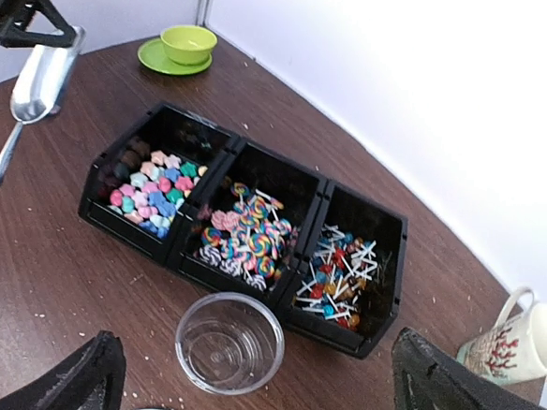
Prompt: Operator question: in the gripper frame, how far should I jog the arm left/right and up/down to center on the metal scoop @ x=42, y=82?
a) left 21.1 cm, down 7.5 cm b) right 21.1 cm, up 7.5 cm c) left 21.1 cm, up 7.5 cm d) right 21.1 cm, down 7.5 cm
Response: c) left 21.1 cm, up 7.5 cm

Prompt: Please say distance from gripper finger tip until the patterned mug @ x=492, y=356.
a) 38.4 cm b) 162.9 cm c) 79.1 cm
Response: a) 38.4 cm

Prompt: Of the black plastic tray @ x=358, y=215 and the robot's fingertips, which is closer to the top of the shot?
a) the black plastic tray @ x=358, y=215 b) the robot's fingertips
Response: a) the black plastic tray @ x=358, y=215

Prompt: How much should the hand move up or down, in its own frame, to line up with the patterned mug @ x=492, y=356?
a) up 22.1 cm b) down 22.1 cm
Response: b) down 22.1 cm

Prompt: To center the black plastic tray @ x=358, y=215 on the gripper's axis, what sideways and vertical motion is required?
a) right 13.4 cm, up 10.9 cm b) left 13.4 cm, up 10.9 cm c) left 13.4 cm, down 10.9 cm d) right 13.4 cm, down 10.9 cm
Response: d) right 13.4 cm, down 10.9 cm

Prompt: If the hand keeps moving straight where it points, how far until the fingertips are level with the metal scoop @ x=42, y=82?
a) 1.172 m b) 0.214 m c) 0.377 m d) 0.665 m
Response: b) 0.214 m

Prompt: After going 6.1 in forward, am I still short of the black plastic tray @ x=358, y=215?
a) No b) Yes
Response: b) Yes

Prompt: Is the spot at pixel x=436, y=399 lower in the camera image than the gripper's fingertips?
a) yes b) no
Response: a) yes

